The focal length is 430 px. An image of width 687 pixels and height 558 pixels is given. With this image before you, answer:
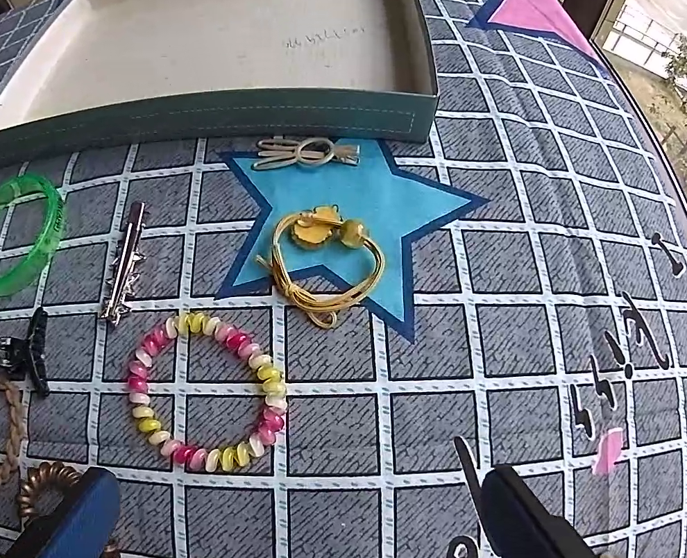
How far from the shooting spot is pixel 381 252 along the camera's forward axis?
0.187 m

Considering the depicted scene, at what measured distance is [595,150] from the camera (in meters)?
0.239

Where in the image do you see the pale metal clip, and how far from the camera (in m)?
(307, 153), 0.217 m

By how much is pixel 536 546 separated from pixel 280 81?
255 mm

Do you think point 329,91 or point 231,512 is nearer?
point 231,512

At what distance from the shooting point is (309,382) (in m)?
0.171

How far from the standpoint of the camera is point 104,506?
0.085 meters

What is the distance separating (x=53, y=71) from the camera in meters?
0.260

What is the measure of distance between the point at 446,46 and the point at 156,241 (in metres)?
0.232

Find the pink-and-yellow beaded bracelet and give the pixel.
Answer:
[209, 391]

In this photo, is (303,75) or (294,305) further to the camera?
(303,75)

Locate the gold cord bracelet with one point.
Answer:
[331,259]

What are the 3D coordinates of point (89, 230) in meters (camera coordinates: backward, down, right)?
(-0.198, -0.031, -0.133)

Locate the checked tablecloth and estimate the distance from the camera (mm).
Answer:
(449, 363), 176 mm

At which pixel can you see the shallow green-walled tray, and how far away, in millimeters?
(199,113), 205 millimeters

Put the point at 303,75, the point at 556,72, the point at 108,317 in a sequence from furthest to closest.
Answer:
the point at 556,72
the point at 303,75
the point at 108,317

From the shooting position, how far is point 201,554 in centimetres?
13.9

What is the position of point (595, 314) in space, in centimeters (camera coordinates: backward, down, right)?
(-19.0, 1.2, 12.8)

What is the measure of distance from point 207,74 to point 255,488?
9.43 inches

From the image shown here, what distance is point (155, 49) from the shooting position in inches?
10.15

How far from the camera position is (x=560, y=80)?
0.876 ft

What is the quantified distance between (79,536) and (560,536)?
0.108 m

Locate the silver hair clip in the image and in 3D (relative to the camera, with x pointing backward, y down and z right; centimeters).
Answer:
[126,262], at (-18.3, -1.1, -10.1)
